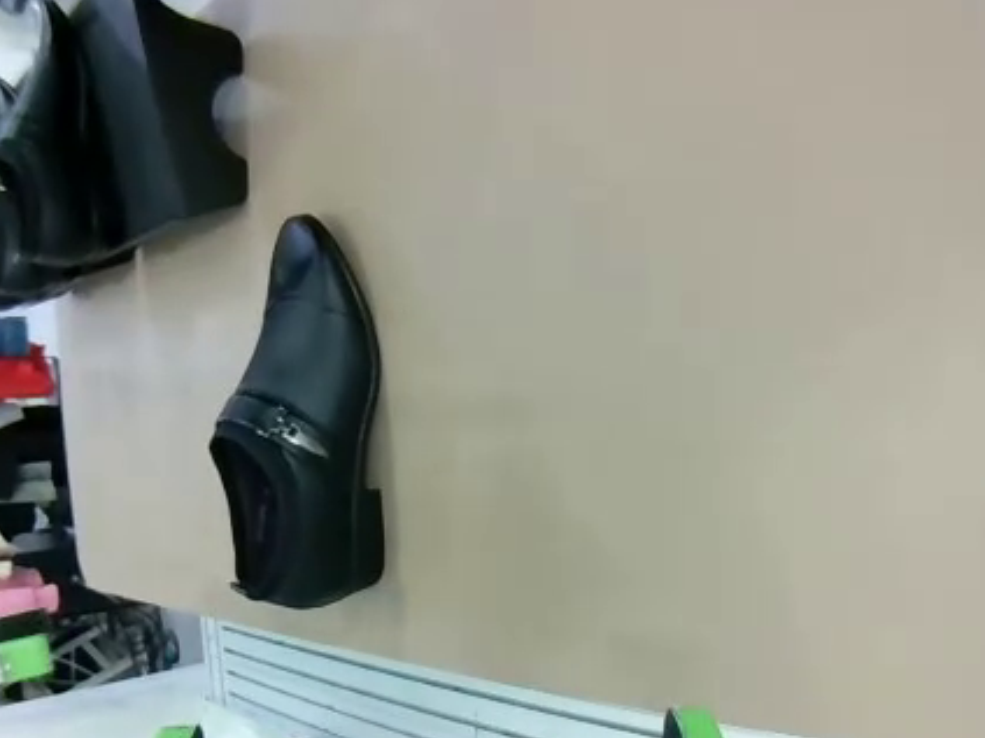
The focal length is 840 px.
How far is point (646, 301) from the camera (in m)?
0.412
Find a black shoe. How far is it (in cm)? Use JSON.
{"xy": [289, 443], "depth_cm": 54.1}
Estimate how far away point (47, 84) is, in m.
0.646
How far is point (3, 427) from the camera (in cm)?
185.2
